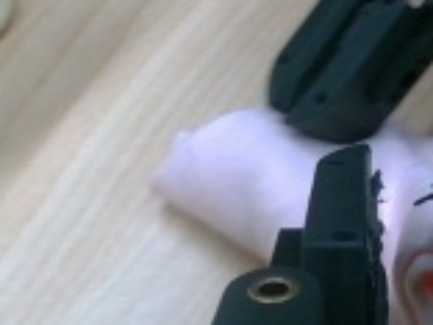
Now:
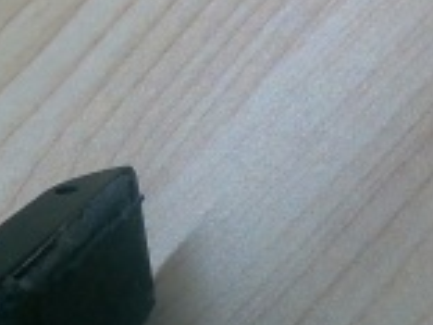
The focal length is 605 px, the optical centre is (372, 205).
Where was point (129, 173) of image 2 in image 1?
on the gripper
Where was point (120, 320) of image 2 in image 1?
on the gripper
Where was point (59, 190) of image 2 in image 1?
on the gripper
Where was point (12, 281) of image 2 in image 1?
on the gripper
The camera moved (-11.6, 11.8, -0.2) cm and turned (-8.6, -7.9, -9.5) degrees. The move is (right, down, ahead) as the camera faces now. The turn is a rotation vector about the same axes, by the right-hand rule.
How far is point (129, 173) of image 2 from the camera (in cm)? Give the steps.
Match in image 1: it moves with the camera, so can't triangulate
Estimated depth ≈ 8.5 cm
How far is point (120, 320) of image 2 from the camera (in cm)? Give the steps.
Match in image 1: it moves with the camera, so can't triangulate
Estimated depth ≈ 8.1 cm
